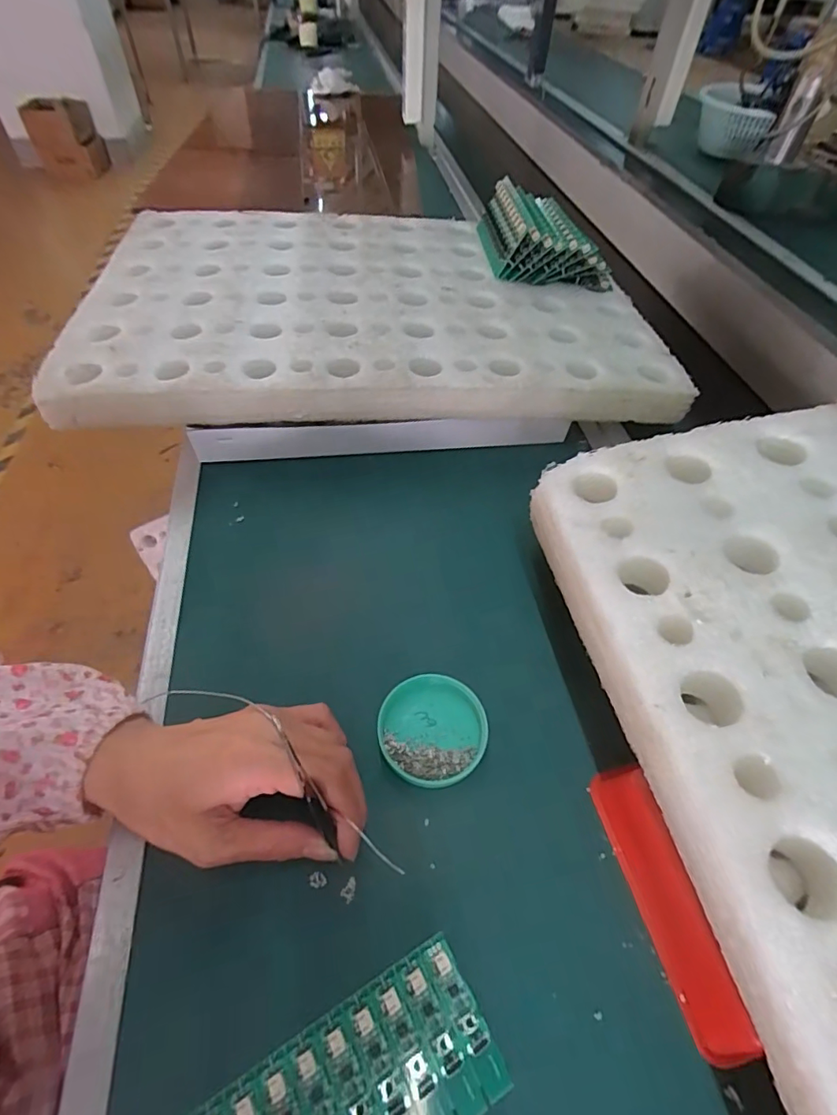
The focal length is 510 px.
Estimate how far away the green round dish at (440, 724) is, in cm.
31.5
